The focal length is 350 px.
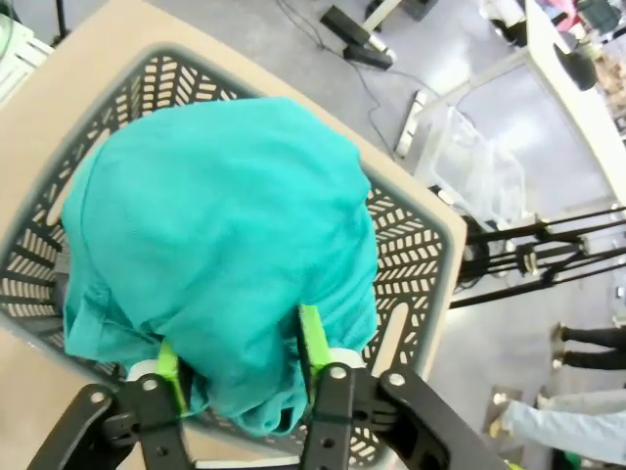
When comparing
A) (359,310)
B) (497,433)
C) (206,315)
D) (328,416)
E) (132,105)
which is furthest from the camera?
(497,433)

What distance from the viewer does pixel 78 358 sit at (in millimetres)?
163

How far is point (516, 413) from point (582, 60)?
1.698m

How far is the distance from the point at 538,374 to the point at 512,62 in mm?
1930

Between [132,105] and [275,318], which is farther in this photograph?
[132,105]

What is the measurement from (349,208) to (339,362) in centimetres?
6.0

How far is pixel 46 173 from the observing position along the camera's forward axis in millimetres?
168

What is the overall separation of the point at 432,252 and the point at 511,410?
1777mm

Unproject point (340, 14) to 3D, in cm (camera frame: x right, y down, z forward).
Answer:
(14.7, -119.6, 158.4)

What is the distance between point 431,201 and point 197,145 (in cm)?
41.5

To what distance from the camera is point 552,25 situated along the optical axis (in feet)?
3.754

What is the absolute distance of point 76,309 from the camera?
0.130m

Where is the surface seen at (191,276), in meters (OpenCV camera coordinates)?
(-0.038, 0.010, 0.107)

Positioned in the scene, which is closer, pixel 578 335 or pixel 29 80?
pixel 29 80

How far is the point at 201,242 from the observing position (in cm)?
10.8

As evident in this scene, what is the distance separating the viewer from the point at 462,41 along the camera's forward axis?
2294 millimetres

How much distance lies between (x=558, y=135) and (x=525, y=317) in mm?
2125

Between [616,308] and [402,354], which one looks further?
[616,308]

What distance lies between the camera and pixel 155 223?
0.105 m

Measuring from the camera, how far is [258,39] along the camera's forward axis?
1.410m

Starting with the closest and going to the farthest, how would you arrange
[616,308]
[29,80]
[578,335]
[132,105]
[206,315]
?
[206,315] < [132,105] < [29,80] < [578,335] < [616,308]

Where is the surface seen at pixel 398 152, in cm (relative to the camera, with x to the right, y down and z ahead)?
(41.9, -44.3, 166.2)

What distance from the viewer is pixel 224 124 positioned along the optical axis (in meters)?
0.126
